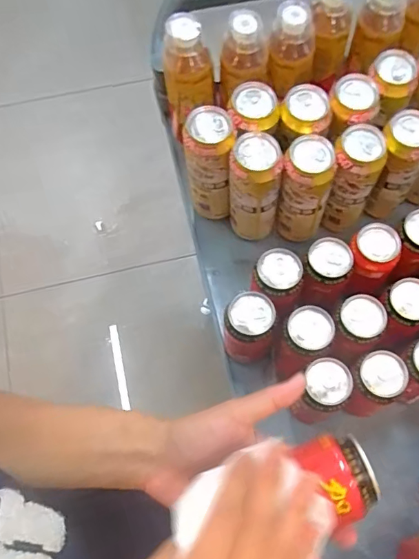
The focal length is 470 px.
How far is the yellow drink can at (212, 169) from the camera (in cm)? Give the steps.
Endpoints: (211, 105), (203, 217)
True size: about 14.9 cm
Apparent size = sqrt((211 - 203)^2 + (217 - 105)^2) = 112 px
Distance = focal length * true size / apparent size = 470 * 14.9 / 112 = 62.5 cm
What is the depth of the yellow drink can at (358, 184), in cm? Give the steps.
Endpoints: (363, 123), (346, 230)
True size: about 14.5 cm
Apparent size = sqrt((363 - 346)^2 + (230 - 123)^2) = 108 px
Distance = focal length * true size / apparent size = 470 * 14.5 / 108 = 63.1 cm
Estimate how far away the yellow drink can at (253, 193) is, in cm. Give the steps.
Endpoints: (258, 132), (251, 240)
True size: about 14.4 cm
Apparent size = sqrt((258 - 251)^2 + (240 - 132)^2) = 108 px
Distance = focal length * true size / apparent size = 470 * 14.4 / 108 = 62.7 cm
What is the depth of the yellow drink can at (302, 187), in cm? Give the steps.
Endpoints: (314, 134), (299, 241)
True size: about 14.3 cm
Apparent size = sqrt((314 - 299)^2 + (241 - 134)^2) = 108 px
Distance = focal length * true size / apparent size = 470 * 14.3 / 108 = 62.2 cm
